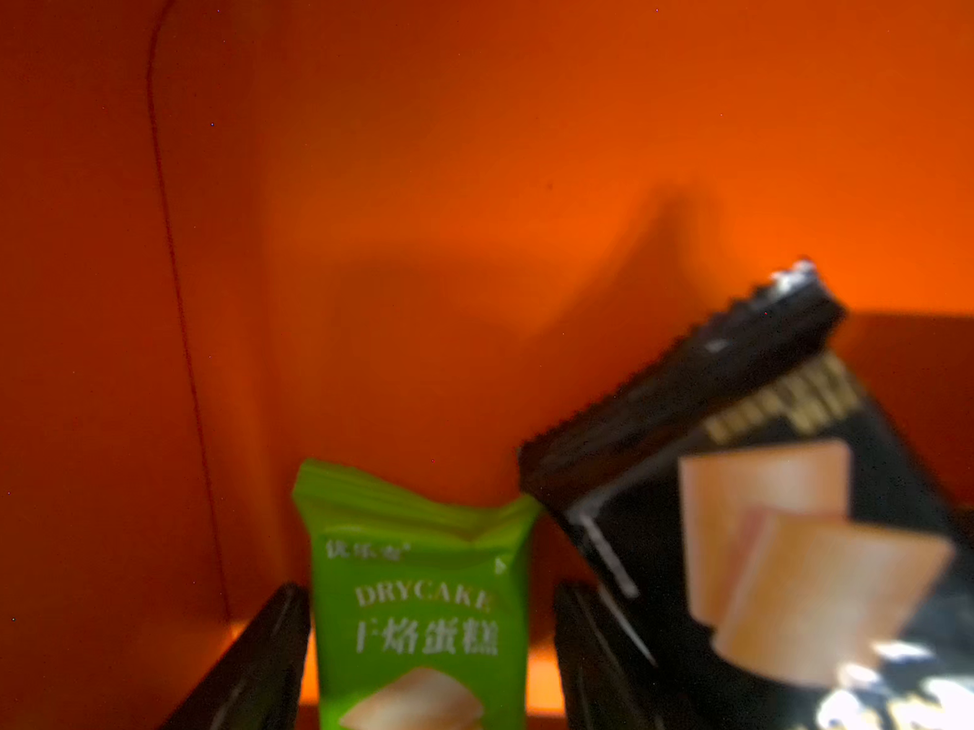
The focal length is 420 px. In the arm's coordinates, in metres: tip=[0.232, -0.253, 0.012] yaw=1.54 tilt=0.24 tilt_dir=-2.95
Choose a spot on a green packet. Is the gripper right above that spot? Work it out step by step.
Green packet: at (416, 642)
Where the gripper would land: (434, 599)
Gap right in the picture ≈ -0.003 m
Gap up in the picture ≈ -0.001 m
Picture right, in the arm's axes = (cos(yaw), sin(yaw)) = (cos(1.54), sin(1.54)) = (0.031, 1.000)
Picture up, in the arm's axes = (-sin(yaw), cos(yaw)) = (-1.000, 0.031)
Move = gap right × picture right + gap up × picture up = -0.003 × (0.031, 1.000) + (-0.001) × (-1.000, 0.031) = (0.001, -0.003) m
Target = tip + move = (0.232, -0.253) + (0.001, -0.003) = (0.233, -0.256) m
Distance to move = √(0.001² + (-0.003)²) = 0.003 m
Lined up (within 0.02 m)? 0.003 < 0.02, so yes
